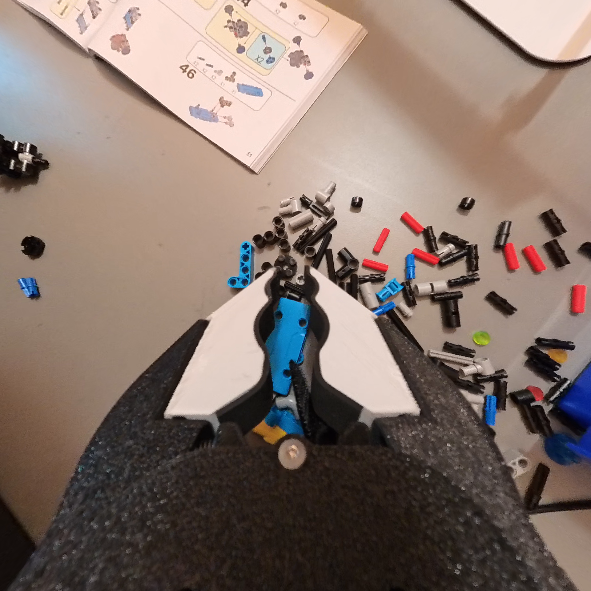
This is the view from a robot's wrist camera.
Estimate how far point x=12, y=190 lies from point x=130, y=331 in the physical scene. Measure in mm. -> approximately 163 millimeters
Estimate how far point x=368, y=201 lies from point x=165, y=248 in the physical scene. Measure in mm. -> approximately 148 millimeters
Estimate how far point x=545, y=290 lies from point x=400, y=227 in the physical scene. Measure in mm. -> approximately 90 millimeters
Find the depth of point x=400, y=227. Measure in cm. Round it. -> approximately 16 centimeters
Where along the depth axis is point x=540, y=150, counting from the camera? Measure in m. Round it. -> approximately 0.15 meters
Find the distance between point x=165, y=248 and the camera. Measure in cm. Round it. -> approximately 18 centimeters
